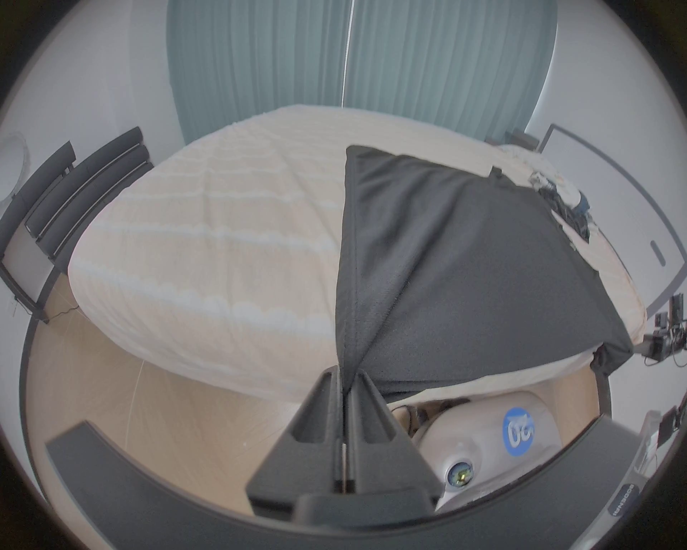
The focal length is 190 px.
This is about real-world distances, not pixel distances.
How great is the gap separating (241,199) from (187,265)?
0.360 feet

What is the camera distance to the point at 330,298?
140 millimetres

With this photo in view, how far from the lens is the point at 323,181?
251 mm

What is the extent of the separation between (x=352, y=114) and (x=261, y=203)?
88.2 cm

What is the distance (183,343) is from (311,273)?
0.447 ft

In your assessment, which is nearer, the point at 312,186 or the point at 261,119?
the point at 312,186

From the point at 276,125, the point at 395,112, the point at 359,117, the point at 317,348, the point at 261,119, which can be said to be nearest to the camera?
the point at 317,348

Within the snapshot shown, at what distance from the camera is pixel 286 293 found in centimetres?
13.9

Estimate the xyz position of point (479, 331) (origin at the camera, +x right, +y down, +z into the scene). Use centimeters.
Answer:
(11.0, 4.6, 12.6)

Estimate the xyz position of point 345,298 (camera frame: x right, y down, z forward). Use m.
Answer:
(0.001, 0.017, 0.137)

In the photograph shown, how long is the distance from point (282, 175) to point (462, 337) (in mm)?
294

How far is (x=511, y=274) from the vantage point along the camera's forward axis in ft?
0.512

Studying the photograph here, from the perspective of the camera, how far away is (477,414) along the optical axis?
0.723ft

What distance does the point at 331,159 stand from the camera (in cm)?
30.6

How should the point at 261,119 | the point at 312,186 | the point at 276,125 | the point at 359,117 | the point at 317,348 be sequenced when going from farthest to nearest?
the point at 359,117
the point at 261,119
the point at 276,125
the point at 312,186
the point at 317,348

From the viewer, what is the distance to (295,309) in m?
0.134

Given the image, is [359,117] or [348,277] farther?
[359,117]

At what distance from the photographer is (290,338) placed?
4.98 inches

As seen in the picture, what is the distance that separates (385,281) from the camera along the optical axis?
14.2cm

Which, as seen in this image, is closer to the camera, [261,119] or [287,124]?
[287,124]

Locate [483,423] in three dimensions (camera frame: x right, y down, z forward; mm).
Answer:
(231, 244, 208)

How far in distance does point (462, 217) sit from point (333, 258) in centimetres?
17.0
